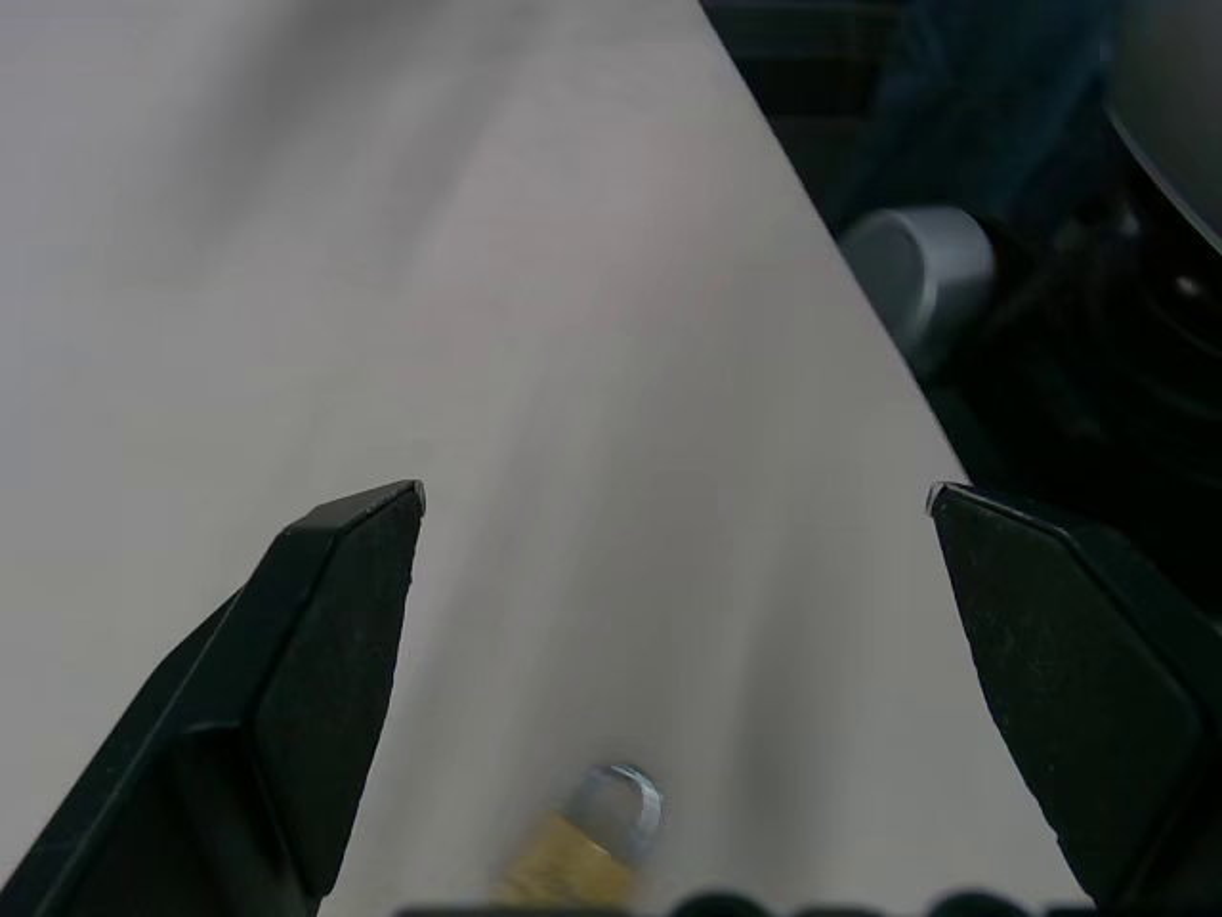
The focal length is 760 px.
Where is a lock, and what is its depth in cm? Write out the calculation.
Position in the image: (587, 851)
Edge pixels: (548, 820), (630, 885)
Span in pixels = sqrt((630 - 548)**2 + (885 - 820)**2) = 105 px
Real span ~ 2.1 cm
Depth = focal length * real span / span in pixels = 760 * 2.1 / 105 = 15.2 cm
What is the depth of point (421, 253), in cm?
24.5
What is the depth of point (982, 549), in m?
0.09
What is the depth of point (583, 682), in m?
0.17
